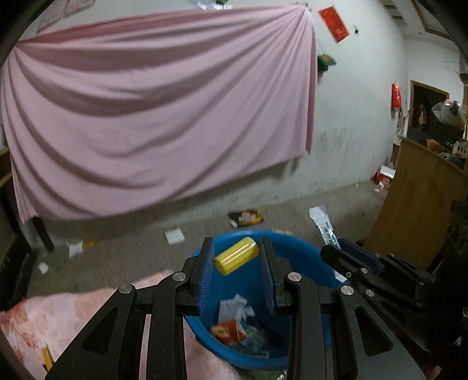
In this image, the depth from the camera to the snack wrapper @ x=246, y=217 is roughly 115.4 cm.
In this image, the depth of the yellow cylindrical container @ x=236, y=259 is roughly 11.6 cm.
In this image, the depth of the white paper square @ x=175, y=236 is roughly 95.8 cm.
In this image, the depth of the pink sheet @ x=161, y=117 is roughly 69.3 cm.
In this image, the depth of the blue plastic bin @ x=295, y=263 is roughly 33.4 cm.
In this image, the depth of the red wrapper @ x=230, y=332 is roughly 34.0 cm.
